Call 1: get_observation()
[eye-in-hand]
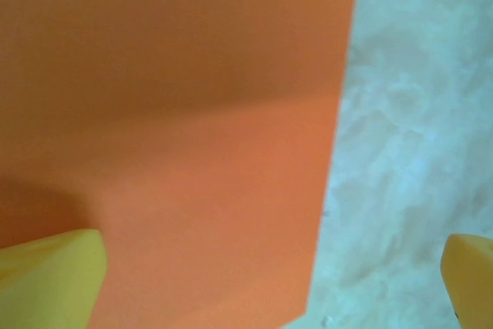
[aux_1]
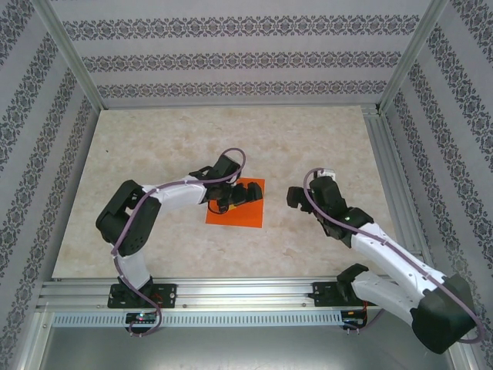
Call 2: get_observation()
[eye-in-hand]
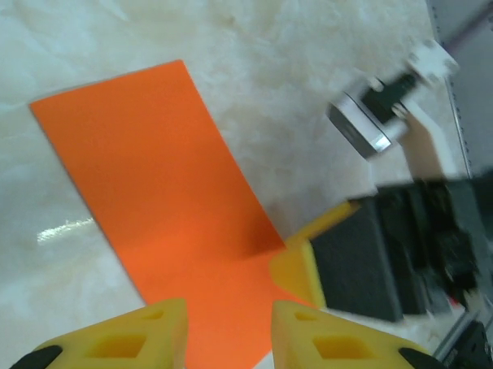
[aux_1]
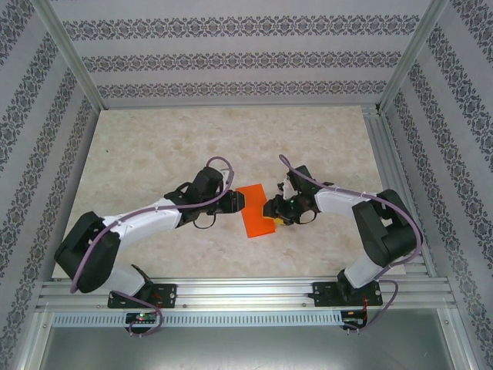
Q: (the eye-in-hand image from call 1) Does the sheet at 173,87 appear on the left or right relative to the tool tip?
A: left
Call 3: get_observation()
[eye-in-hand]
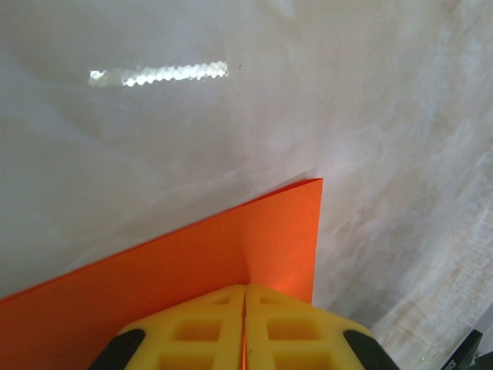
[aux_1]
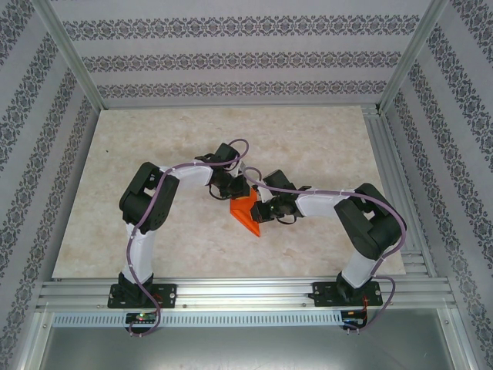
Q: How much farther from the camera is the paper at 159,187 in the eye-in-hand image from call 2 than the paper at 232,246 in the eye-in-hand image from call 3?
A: 11 centimetres
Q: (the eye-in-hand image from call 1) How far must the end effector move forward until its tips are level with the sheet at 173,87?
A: about 3 centimetres
